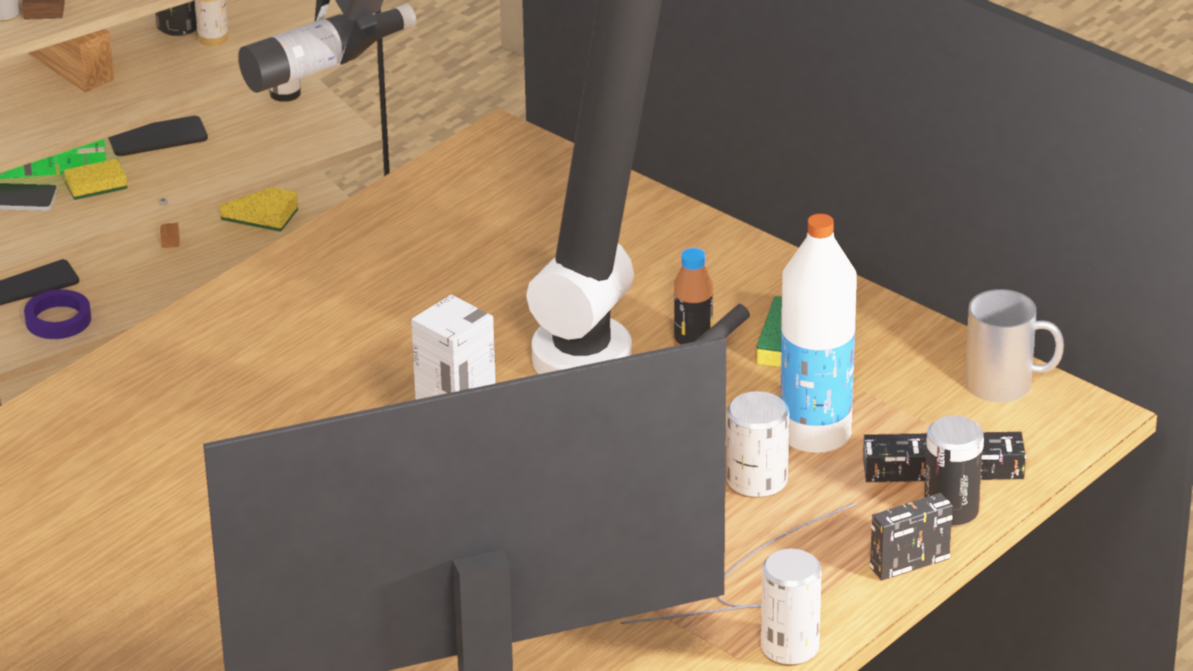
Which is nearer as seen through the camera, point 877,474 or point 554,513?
point 554,513

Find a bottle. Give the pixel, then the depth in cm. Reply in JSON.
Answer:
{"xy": [310, 48], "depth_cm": 459.0}

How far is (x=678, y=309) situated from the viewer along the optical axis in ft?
15.371

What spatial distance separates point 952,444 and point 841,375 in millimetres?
198

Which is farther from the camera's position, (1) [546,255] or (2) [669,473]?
(1) [546,255]

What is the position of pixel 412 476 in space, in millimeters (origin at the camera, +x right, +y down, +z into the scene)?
(-192, 146, 3867)

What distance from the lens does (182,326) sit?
15.706 feet

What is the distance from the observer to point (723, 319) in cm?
454.1

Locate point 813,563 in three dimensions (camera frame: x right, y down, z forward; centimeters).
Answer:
(24.4, 25.6, 418.2)

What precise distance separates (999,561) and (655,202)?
2.205 feet

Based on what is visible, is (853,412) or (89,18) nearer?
(853,412)

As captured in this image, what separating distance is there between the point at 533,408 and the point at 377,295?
100.3 centimetres

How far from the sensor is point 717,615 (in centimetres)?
430.1

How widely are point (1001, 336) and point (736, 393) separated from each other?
34.0 cm

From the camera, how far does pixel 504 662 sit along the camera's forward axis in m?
4.016

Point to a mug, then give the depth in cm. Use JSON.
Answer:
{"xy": [1004, 346], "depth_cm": 457.9}

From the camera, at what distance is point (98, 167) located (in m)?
5.984

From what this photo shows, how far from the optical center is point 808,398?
4.504 m

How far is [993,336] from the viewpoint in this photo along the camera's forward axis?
4.574 metres
